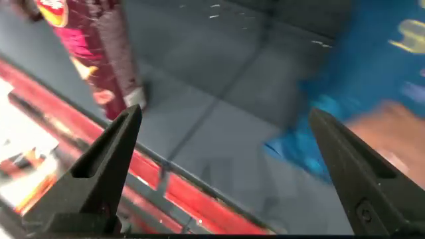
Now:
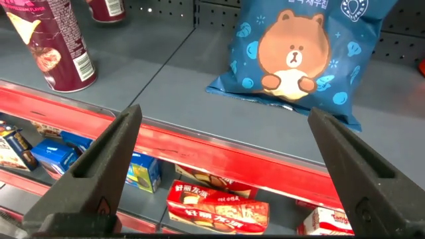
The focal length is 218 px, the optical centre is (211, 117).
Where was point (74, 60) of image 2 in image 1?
[125, 97]
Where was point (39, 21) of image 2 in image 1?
[95, 67]
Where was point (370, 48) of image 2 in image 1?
out of view
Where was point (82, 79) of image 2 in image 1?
hidden
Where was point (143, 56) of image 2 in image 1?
[198, 83]
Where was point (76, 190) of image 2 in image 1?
on the gripper
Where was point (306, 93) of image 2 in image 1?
hidden
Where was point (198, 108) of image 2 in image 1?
[247, 173]
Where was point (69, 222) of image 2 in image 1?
on the gripper
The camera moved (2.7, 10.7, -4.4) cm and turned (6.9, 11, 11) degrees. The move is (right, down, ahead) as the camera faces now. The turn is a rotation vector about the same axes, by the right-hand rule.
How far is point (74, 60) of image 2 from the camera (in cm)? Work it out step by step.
In image 1: (125, 97)
Lens distortion: small
Corrected for the turn = (125, 97) rotated by (-6.9, -11, -11) degrees = (72, 145)
Parallax in y = 145 − 60 = 85 px
Pixels from centre = 145 − 117 = 28 px
Depth = (focal length × move down − pixels from centre × move ahead) ÷ parallax = (218 × 10.7 − 28 × (-4.4)) ÷ 85 = (2332.6 − (-123.2)) ÷ 85 = 2455.8 ÷ 85 = 28.9 cm
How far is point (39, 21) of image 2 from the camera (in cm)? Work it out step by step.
In image 1: (95, 67)
Lens distortion: small
Corrected for the turn = (95, 67) rotated by (-6.9, -11, -11) degrees = (31, 119)
Parallax in y = 119 − 21 = 98 px
Pixels from centre = 119 − 117 = 2 px
Depth = (focal length × move down − pixels from centre × move ahead) ÷ parallax = (218 × 10.7 − 2 × (-4.4)) ÷ 98 = (2332.6 − (-8.8)) ÷ 98 = 2341.4 ÷ 98 = 23.9 cm
